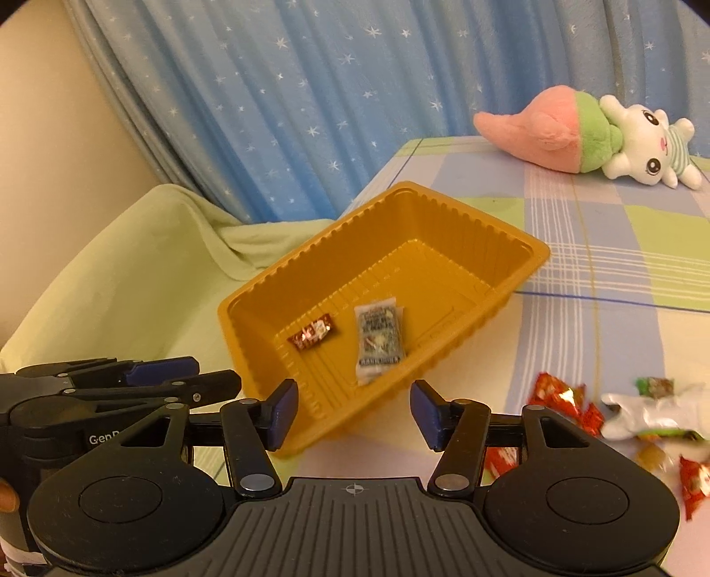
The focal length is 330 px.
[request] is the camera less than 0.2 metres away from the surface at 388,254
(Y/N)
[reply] N.
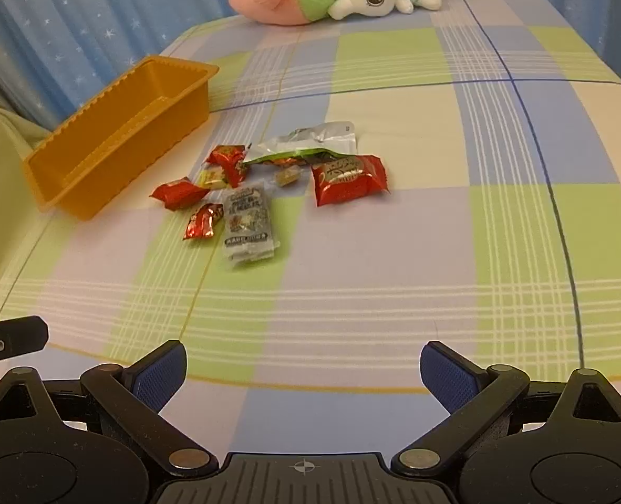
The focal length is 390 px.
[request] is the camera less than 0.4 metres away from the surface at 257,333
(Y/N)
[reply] Y.
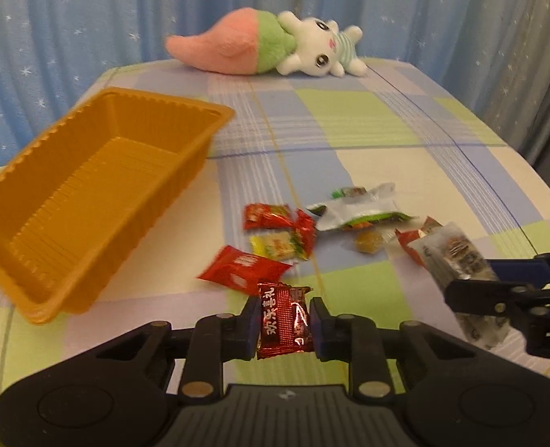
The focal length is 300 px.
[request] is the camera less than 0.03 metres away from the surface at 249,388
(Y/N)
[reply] N.
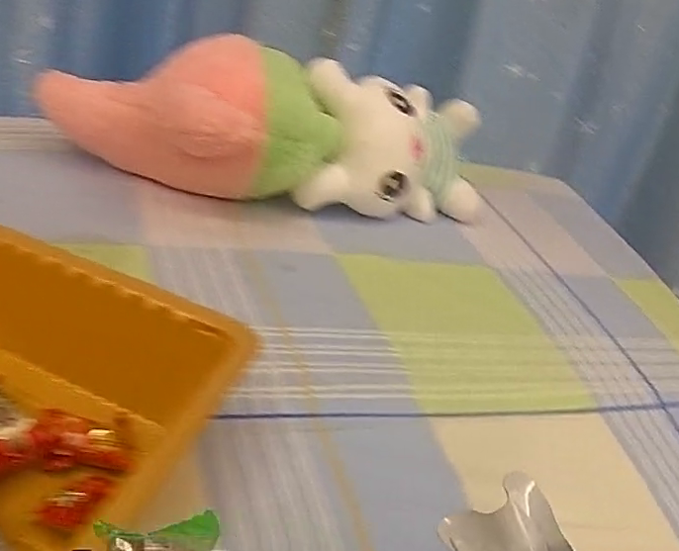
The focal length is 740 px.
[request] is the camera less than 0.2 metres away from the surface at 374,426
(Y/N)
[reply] N.
